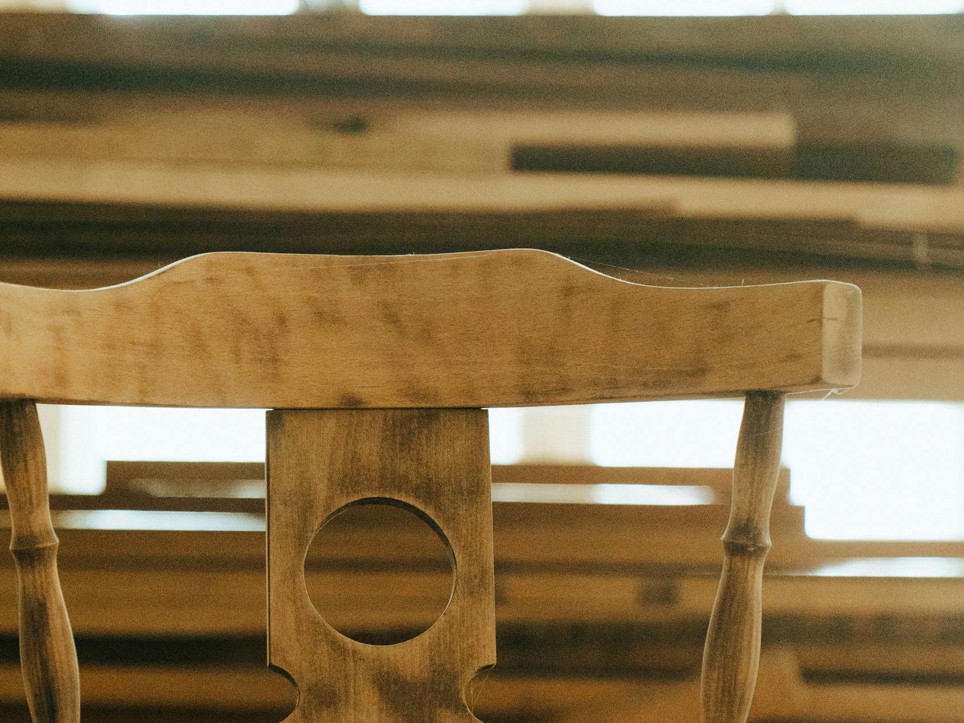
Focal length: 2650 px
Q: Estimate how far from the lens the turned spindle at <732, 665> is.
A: about 1.23 m
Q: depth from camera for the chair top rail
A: about 1.28 m
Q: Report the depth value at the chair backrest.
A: about 1.28 m
